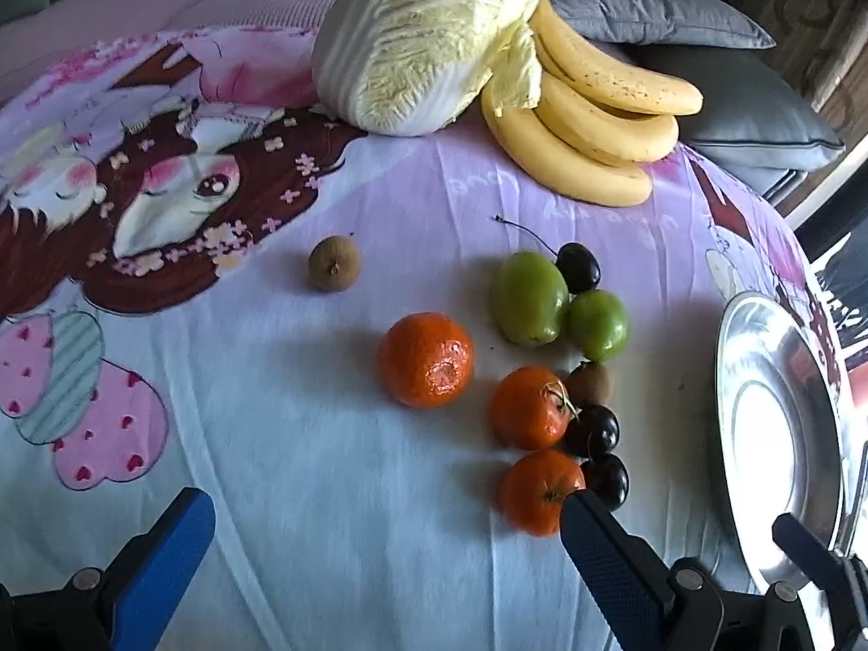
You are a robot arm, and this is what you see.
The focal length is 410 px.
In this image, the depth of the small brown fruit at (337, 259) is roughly 18 cm.
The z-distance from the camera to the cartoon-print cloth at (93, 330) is 17 cm.
